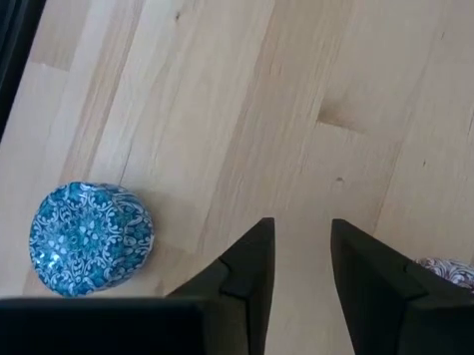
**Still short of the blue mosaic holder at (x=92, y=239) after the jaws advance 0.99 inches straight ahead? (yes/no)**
Yes.

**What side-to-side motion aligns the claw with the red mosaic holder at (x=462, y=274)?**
Looks like 2.3 inches to the right.

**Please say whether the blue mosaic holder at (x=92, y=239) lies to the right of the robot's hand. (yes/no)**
No.

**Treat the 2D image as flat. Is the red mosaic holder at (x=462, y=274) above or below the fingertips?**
In the 2D image, the red mosaic holder at (x=462, y=274) is below the fingertips.

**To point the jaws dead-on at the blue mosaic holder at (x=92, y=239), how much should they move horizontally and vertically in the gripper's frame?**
Move 4.1 inches to the left and 1.2 inches down.

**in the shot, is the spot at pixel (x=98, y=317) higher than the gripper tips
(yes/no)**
No.

